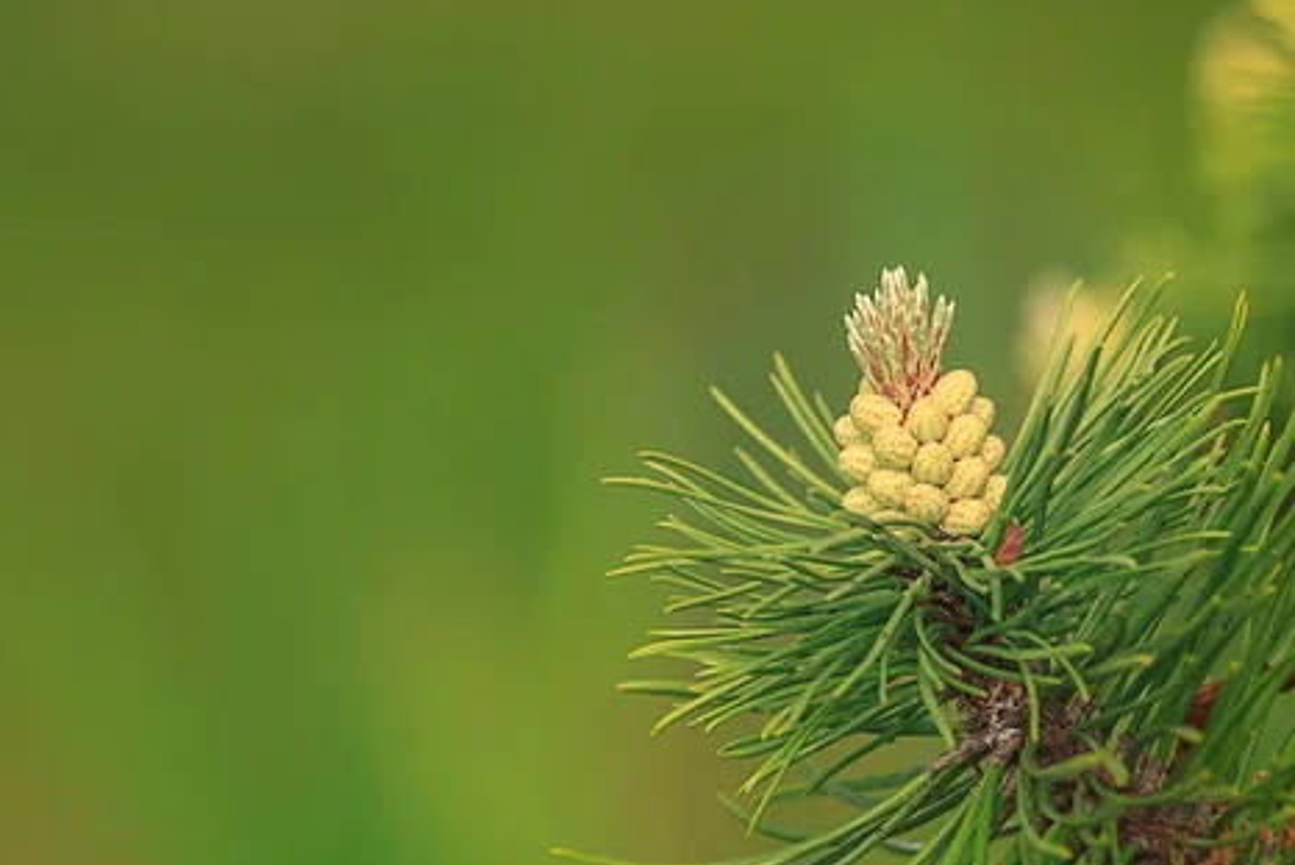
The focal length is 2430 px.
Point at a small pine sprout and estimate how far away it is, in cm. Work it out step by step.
Position in the image: (898, 337)
Opposite edges: (898, 268), (901, 407)
Apparent size = sqrt((901 - 898)^2 + (407 - 268)^2) = 139 px
True size ≈ 1.9 cm
Distance from the camera = focal length * true size / apparent size = 2430 * 1.9 / 139 = 33.2 cm
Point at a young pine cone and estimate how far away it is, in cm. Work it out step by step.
Position in the image: (915, 421)
Opposite edges: (885, 273), (943, 532)
Apparent size = sqrt((943 - 885)^2 + (532 - 273)^2) = 265 px
True size ≈ 3.6 cm
Distance from the camera = focal length * true size / apparent size = 2430 * 3.6 / 265 = 33.0 cm
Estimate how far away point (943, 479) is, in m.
0.325
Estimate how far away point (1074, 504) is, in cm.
33.9
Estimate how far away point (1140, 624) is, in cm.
32.8
